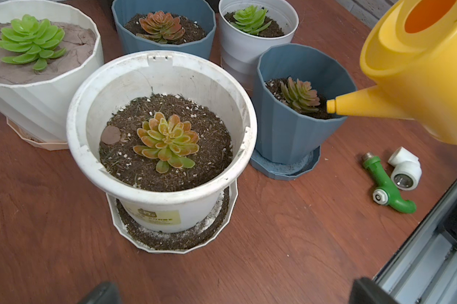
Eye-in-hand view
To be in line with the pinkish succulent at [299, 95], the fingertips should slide 9.0 cm to the right.
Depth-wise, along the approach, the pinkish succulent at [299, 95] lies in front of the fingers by 28.7 cm.
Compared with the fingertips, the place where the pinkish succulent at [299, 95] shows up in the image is higher.
